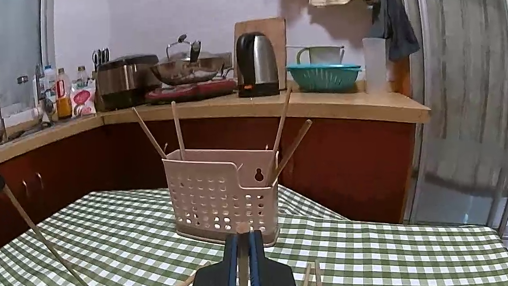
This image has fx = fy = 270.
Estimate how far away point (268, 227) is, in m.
0.424
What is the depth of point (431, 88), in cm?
103.5
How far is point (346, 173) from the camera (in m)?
0.707
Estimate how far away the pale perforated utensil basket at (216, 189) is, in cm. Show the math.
Real size ≈ 15.5 cm
Edges: (220, 242), (221, 150)
Size in the image = √((221 − 220)² + (242 − 150)²) = 92 px
Depth = focal length × real size ÷ size in the image = 270 × 15.5 ÷ 92 = 45.5 cm
